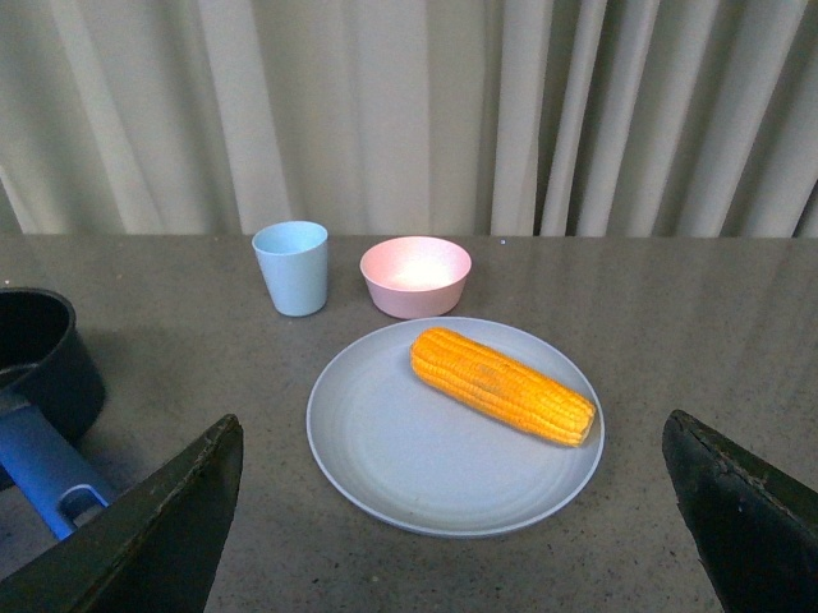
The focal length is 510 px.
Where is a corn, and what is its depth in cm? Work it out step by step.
Pixel: (473, 373)
Edge pixels: (411, 346), (589, 427)
Span in pixels = sqrt((589 - 411)**2 + (427 - 346)**2) = 196 px
Physical span ~ 15.4 cm
Distance = focal length * physical span / span in pixels = 510 * 15.4 / 196 = 40.1 cm
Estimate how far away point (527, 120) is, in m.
0.608
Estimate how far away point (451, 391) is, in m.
0.416
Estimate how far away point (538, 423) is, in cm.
37.7
